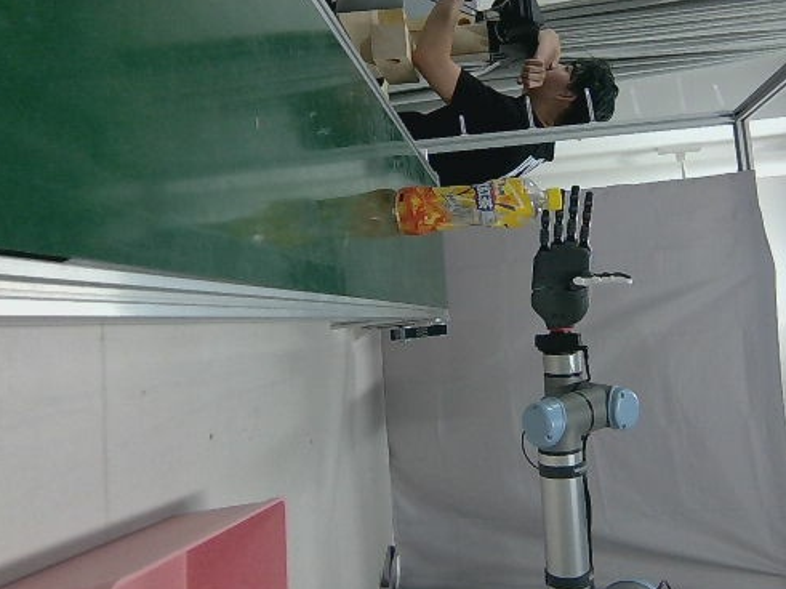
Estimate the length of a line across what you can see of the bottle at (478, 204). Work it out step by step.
Real span ~ 5.9 cm
Endpoints: (477, 185), (481, 225)
Span in the image = sqrt((481 - 477)**2 + (225 - 185)**2) = 40 px
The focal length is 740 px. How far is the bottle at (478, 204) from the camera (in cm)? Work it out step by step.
Distance = focal length * real span / span in the image = 740 * 5.9 / 40 = 109.2 cm
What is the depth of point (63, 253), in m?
0.25
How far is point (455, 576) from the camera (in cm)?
171.7
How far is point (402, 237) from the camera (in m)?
1.04
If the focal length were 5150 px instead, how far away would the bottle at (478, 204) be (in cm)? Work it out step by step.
Distance = focal length * real span / span in the image = 5150 * 5.9 / 40 = 759.6 cm
